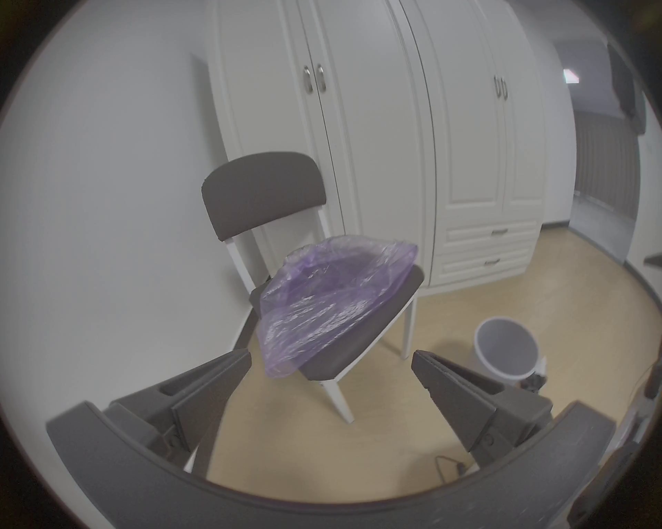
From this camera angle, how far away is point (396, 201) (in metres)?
0.664

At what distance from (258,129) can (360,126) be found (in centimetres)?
37.1

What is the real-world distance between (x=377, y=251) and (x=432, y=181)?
1.497 feet

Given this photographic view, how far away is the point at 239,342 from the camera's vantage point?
81.1 centimetres

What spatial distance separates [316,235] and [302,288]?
1.107ft

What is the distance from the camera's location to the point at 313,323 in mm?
306

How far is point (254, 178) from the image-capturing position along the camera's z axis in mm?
443

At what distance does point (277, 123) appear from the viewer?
52.1 centimetres

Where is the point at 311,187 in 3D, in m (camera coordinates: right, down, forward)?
(-0.064, -0.261, 0.565)

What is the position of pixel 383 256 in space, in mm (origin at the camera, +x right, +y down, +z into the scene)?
(124, -20, 407)

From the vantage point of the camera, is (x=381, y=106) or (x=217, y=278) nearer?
(x=381, y=106)

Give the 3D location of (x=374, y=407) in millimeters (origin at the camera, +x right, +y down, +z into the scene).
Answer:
(157, 502, 515)

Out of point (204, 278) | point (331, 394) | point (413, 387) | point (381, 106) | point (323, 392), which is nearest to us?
point (331, 394)

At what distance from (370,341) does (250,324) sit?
0.845 meters

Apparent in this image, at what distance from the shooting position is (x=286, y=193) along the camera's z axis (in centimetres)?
50.9

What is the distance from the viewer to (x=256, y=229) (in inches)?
29.11

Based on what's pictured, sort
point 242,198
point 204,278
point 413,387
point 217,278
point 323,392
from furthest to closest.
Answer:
point 217,278, point 204,278, point 323,392, point 413,387, point 242,198

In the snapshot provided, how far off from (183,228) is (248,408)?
0.782 meters

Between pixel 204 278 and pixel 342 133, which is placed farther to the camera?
pixel 204 278

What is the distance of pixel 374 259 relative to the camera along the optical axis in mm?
414

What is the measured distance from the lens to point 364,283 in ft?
1.194

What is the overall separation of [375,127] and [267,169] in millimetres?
406

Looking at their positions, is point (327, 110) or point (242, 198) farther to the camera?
point (327, 110)
